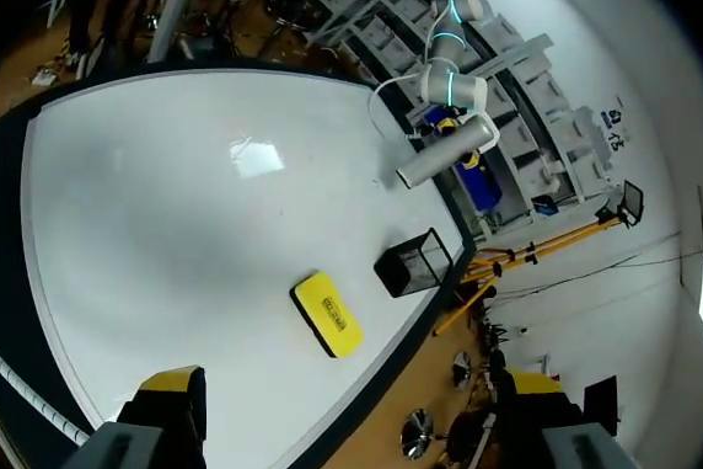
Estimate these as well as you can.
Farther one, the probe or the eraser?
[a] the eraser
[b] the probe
[b] the probe
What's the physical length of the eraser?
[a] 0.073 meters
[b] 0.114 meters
[b] 0.114 meters
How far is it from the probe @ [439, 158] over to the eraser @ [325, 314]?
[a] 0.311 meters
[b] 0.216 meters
[a] 0.311 meters
